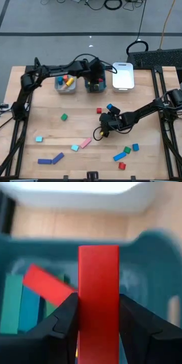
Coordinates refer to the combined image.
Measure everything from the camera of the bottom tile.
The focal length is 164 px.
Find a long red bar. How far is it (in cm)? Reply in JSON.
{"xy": [97, 288], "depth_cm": 9.2}
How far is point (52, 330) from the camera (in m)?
0.062
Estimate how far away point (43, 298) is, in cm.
19.8
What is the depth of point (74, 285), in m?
0.198
